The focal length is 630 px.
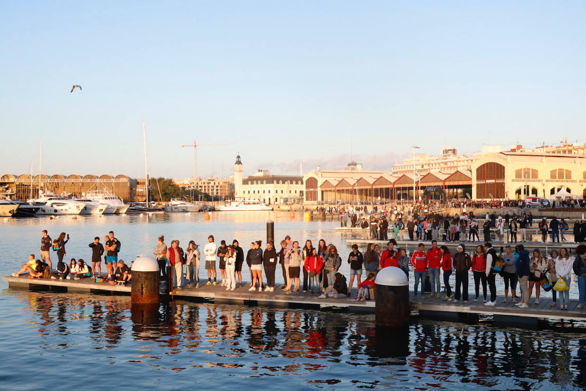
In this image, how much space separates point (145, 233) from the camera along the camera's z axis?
3032 inches

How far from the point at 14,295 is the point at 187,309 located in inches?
348

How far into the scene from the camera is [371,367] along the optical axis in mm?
15822

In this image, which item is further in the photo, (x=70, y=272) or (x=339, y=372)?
(x=70, y=272)

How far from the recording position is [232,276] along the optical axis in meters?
24.3

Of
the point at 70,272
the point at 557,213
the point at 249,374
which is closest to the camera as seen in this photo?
the point at 249,374

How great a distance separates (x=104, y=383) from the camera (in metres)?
14.7

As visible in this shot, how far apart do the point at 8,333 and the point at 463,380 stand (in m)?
13.9

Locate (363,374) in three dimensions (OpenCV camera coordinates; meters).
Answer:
(1.70, 4.33, 15.18)

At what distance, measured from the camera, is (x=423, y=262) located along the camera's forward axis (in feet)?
70.6

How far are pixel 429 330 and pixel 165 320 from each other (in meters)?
8.88

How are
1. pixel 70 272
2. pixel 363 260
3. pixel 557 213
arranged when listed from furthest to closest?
1. pixel 557 213
2. pixel 70 272
3. pixel 363 260

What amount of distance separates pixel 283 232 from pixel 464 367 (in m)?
63.5

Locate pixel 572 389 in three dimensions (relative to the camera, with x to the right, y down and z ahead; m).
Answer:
(6.08, 4.22, 13.58)

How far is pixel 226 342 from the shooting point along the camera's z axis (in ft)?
60.7

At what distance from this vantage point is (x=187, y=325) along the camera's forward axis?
20.8 metres

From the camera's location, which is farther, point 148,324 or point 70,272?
point 70,272

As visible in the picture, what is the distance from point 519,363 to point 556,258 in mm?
4485

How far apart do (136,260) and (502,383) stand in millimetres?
14419

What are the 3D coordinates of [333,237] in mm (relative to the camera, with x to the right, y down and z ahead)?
(4157, 4323, 64971)

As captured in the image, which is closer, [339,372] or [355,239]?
[339,372]

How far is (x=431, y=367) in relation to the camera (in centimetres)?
1565

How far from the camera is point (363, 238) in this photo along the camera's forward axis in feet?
190
